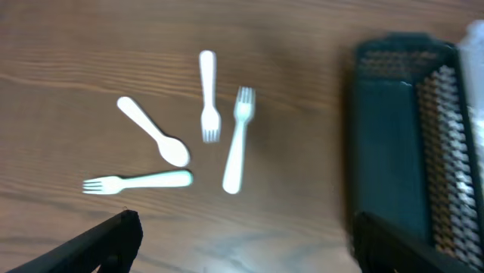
Prompt: Along the tool's pointing axis, how far past the tip is the white fork near 210,116? No need to be exact.
Response: 11 inches

Prompt: remaining gripper advance to the white handle near 207,57? No need to be exact.
Response: 14 inches

Prompt: how much further forward from the jaw tips to the long handle near 234,167
No need to be exact.
Response: 9 inches

Prompt: can u tell if the white fork near 210,116 is left or right of gripper
Response: left

